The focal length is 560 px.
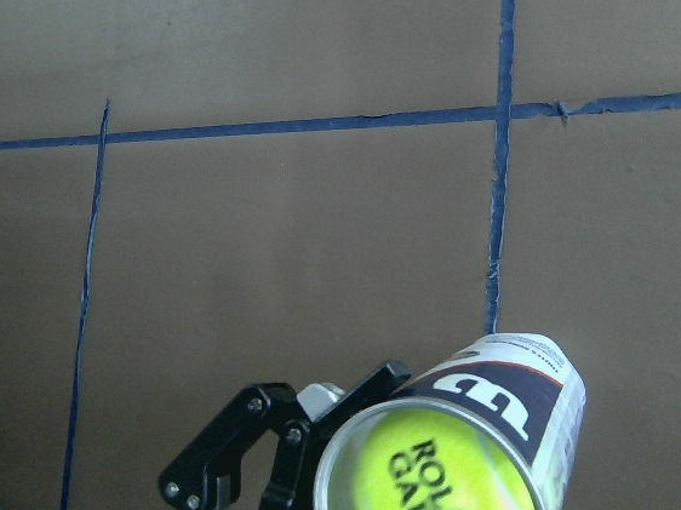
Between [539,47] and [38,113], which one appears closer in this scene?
[539,47]

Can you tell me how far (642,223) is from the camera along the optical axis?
13.42 inches

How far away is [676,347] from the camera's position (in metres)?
0.329

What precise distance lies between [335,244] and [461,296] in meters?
0.106

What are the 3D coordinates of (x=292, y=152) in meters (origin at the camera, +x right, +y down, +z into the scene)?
(-0.039, -0.085, 0.458)

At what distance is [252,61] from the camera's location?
482 mm

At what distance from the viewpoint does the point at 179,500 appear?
0.652 feet

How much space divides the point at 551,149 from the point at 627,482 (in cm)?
21.0

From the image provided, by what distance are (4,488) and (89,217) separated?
0.305m

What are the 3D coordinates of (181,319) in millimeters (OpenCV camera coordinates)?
(-142, 57, 501)

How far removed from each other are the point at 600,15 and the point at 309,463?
13.15 inches

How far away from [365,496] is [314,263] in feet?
0.946

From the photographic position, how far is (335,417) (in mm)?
187

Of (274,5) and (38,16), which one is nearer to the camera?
(274,5)

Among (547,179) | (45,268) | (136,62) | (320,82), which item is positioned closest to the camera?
(547,179)

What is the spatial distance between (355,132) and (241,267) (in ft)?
0.487

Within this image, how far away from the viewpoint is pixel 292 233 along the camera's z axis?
1.489 feet

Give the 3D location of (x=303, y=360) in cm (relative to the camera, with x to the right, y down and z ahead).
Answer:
(-2.9, 8.3, 44.2)

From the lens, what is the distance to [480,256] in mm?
384

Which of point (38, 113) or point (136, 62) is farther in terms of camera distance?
point (38, 113)

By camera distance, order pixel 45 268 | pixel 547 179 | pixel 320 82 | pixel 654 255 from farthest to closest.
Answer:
1. pixel 45 268
2. pixel 320 82
3. pixel 547 179
4. pixel 654 255

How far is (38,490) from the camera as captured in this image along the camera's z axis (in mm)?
571

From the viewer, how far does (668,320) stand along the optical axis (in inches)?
13.09
